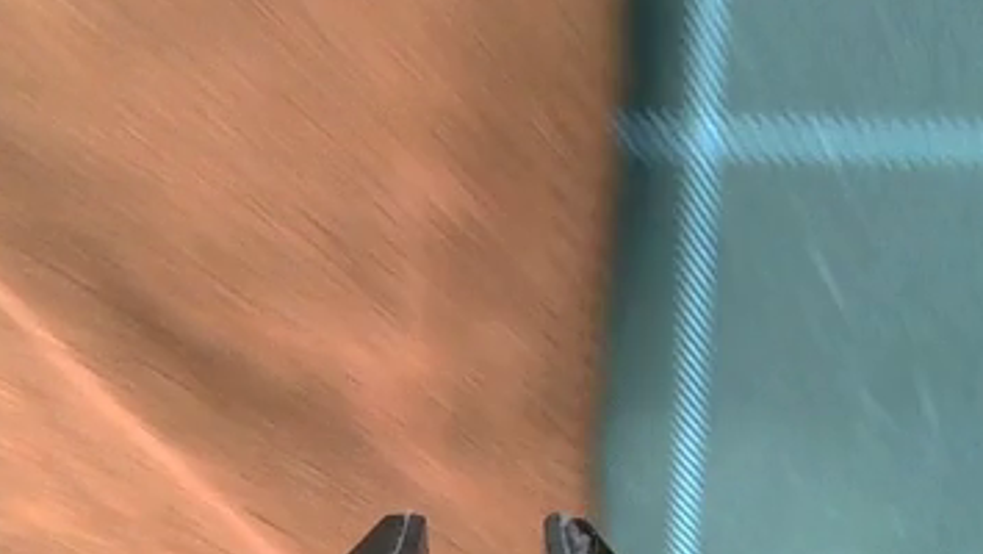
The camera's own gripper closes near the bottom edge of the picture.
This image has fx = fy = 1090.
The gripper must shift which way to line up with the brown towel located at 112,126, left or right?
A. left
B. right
A
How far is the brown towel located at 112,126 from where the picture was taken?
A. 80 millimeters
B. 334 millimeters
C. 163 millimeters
C
